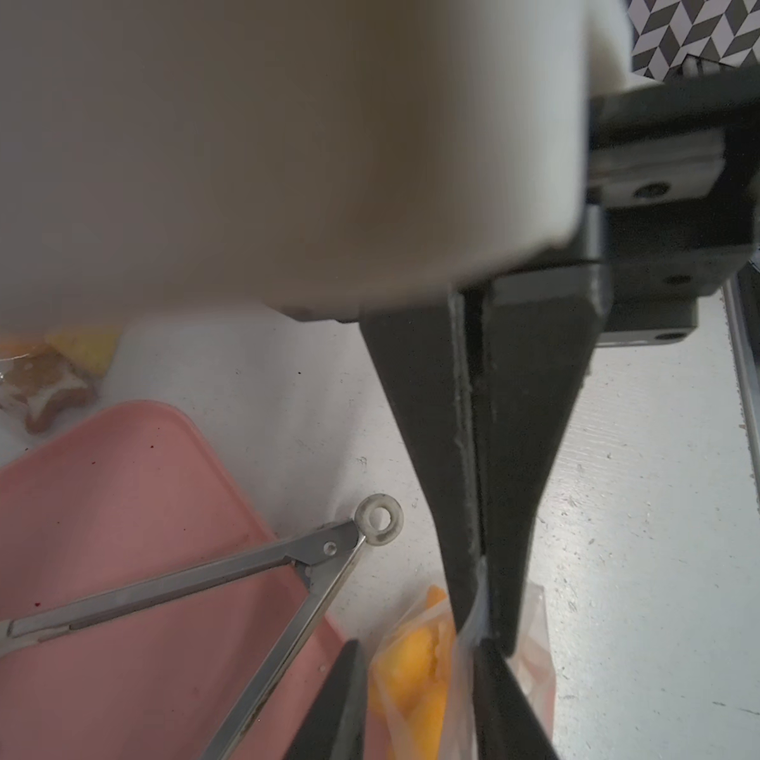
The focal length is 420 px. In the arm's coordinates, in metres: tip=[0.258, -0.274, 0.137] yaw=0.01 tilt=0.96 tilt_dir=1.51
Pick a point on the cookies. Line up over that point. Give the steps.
Cookies: at (417, 658)
Where the gripper would land: (372, 643)
Offset right in the image: about 0.017 m
Offset up in the image: about -0.005 m
Image right, in the arm's axes = (cos(yaw), sin(yaw)) = (cos(0.01), sin(0.01)) = (1.000, 0.010)
Image up, in the arm's axes = (-sin(yaw), cos(yaw)) = (-0.010, 1.000)
Move = offset right * image right + offset up * image up = 0.017 * (1.000, 0.010) + (-0.005) * (-0.010, 1.000) = (0.017, -0.005) m
Target = tip + move = (0.258, -0.274) + (0.017, -0.005) = (0.275, -0.279) m
Distance to move = sqrt(0.017^2 + (-0.005)^2) = 0.018 m
Lined up before moving (within 0.02 m)? 0.018 < 0.02, so yes
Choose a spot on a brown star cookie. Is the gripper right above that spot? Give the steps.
Brown star cookie: at (48, 388)
Where the gripper would land: (372, 643)
Offset right in the image: about -0.174 m
Offset up in the image: about 0.112 m
Image right, in the arm's axes = (cos(yaw), sin(yaw)) = (cos(0.01), sin(0.01)) = (1.000, 0.010)
Image up, in the arm's axes = (-sin(yaw), cos(yaw)) = (-0.010, 1.000)
Move = offset right * image right + offset up * image up = -0.174 * (1.000, 0.010) + 0.112 * (-0.010, 1.000) = (-0.175, 0.110) m
Target = tip + move = (0.258, -0.274) + (-0.175, 0.110) = (0.083, -0.164) m
Distance to move = sqrt((-0.175)^2 + 0.110^2) = 0.207 m
Lined up (within 0.02 m)? 0.207 >= 0.02, so no
